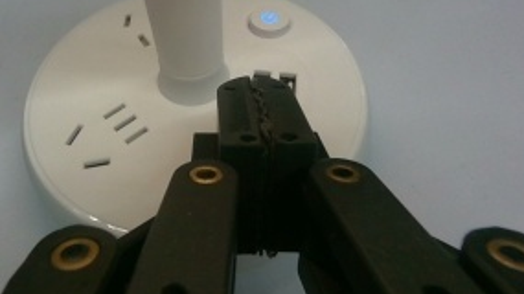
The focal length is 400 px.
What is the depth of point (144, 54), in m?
0.148
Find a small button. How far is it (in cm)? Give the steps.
Position in the image: (269, 19)
Opposite edges: (249, 22), (289, 22)
Size in pixels = 289 − 249 = 40 px
Real size ≈ 1.5 cm
Distance = focal length × real size / size in pixels = 400 × 1.5 / 40 = 15.0 cm
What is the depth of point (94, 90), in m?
0.137
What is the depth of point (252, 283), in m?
0.122
